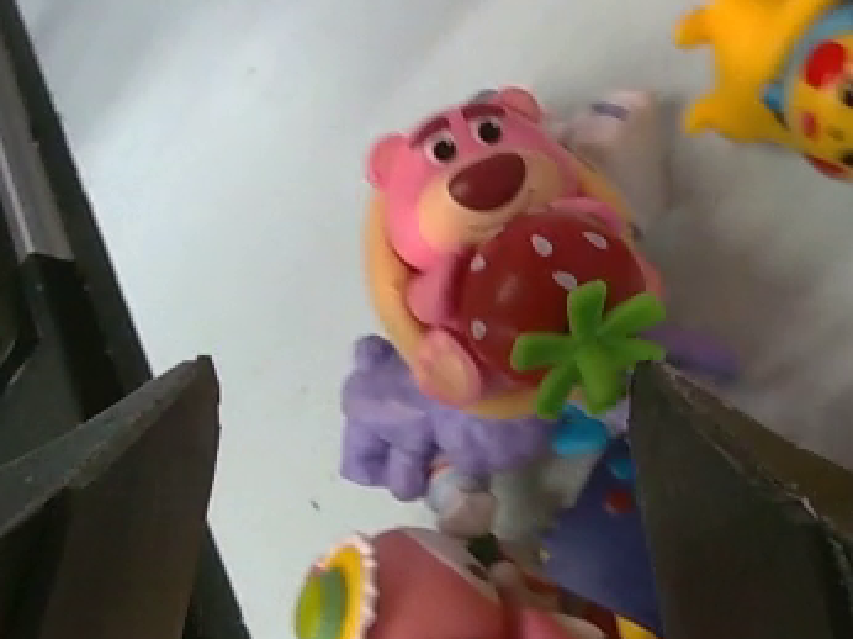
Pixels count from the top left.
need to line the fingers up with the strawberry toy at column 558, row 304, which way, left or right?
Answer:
Right.
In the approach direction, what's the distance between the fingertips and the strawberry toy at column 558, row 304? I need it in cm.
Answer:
1.7 cm.
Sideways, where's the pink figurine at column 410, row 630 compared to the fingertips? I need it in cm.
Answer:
Left by 0.3 cm.
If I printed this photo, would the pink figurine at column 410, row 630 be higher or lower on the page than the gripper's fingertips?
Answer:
Lower.
